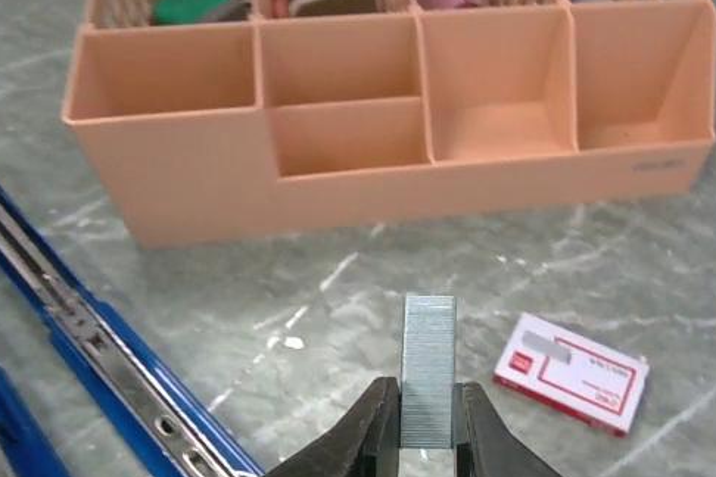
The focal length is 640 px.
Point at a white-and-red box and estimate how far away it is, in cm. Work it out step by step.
Pixel: (569, 374)
Endpoints: (507, 343), (640, 401)
Size in pixels = sqrt((640 - 507)^2 + (401 - 343)^2) = 145 px
Physical size ≈ 7.0 cm
Depth = focal length * physical size / size in pixels = 640 * 7.0 / 145 = 30.9 cm
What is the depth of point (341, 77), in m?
0.346
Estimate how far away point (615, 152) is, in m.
0.348
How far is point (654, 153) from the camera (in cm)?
35.5
